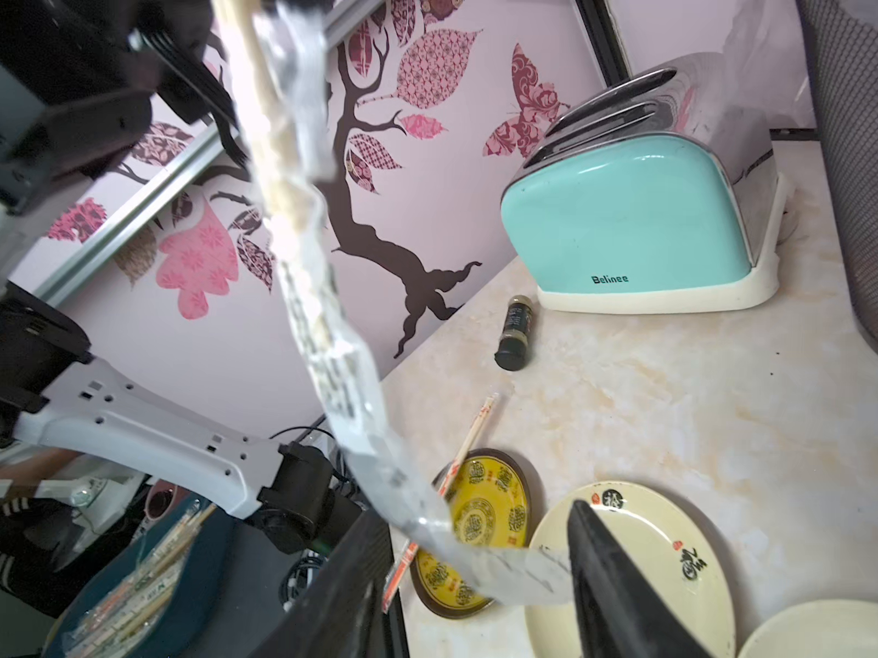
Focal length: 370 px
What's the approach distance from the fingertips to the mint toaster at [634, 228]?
approximately 29.9 cm
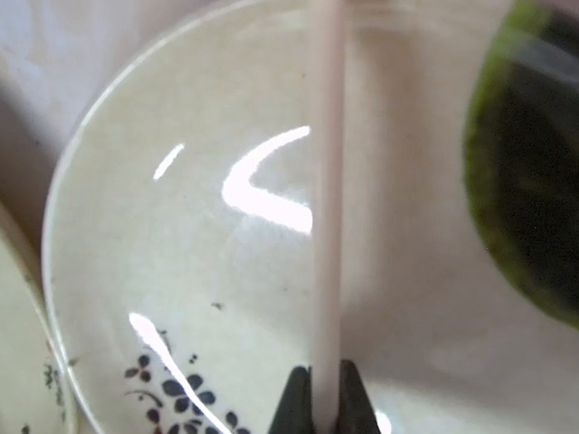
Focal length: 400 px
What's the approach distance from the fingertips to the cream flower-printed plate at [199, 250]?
approximately 1.9 cm
